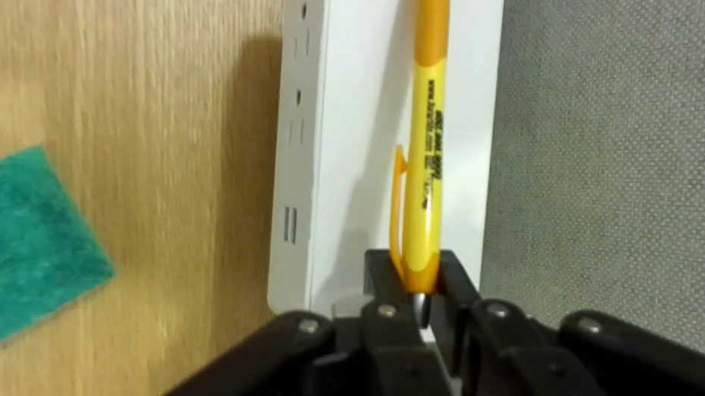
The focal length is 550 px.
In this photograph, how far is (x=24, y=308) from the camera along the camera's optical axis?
0.200 m

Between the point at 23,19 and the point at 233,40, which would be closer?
the point at 23,19

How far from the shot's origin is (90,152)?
0.742 ft

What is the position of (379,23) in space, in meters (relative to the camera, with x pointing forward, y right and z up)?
(0.176, 0.008, 0.054)

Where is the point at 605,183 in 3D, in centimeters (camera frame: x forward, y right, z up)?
(27.2, 11.8, 0.6)

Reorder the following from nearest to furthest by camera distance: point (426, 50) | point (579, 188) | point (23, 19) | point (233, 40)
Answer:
1. point (426, 50)
2. point (23, 19)
3. point (233, 40)
4. point (579, 188)

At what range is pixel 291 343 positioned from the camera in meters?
0.111

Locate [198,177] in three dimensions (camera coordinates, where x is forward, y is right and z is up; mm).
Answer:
(245, -69, 9)

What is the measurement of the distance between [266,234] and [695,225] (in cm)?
18.1

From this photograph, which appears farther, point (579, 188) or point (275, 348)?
point (579, 188)

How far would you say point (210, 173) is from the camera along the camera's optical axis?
0.811ft

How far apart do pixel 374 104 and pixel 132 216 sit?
123mm

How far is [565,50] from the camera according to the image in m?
0.294

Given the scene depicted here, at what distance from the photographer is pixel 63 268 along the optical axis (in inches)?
8.09

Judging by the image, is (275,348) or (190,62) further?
(190,62)

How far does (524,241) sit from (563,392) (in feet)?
0.738

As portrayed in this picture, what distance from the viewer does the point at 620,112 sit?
26.6cm

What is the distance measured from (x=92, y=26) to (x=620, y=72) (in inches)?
9.19

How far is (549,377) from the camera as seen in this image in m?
0.097

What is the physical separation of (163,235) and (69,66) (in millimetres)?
80

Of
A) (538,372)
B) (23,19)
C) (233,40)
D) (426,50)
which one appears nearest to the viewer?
(538,372)

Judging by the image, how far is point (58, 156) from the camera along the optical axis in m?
0.221

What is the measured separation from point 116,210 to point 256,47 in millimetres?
97
